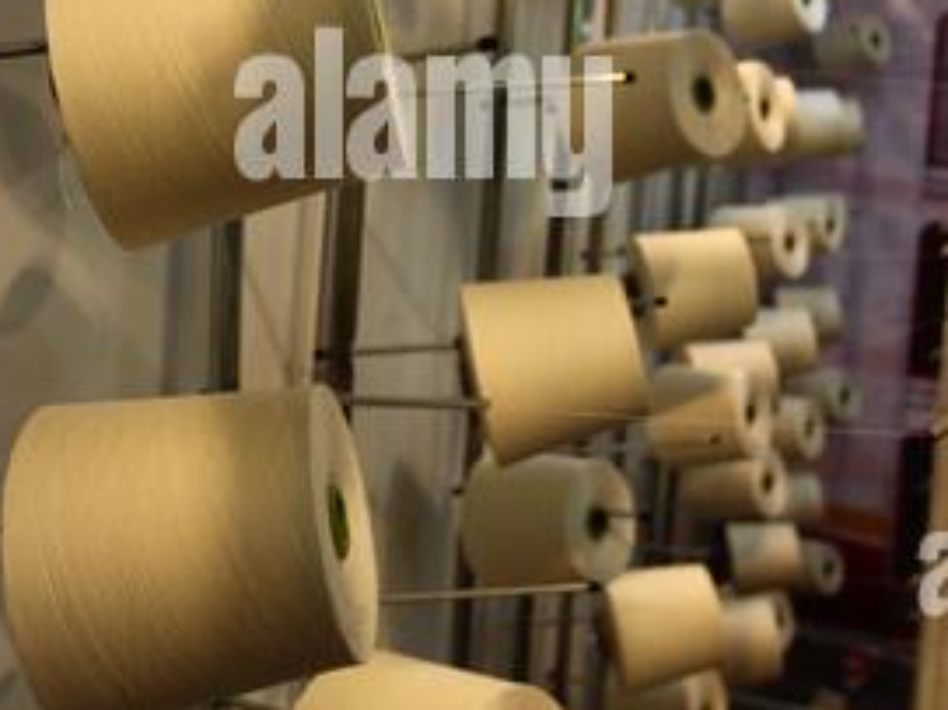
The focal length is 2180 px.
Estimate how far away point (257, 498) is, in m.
1.175
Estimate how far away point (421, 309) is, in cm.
183.1
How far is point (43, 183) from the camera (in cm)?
139.5
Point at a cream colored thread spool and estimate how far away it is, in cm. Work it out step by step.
Position in the image: (183, 550)
Edge pixels: (5, 599), (365, 501)
Span in pixels = √((365 − 5)² + (599 − 501)²) = 373 px
Actual span ≈ 20.0 cm
Distance from the camera = focal length × actual span ÷ span in pixels = 2180 × 20.0 ÷ 373 = 116.9 cm
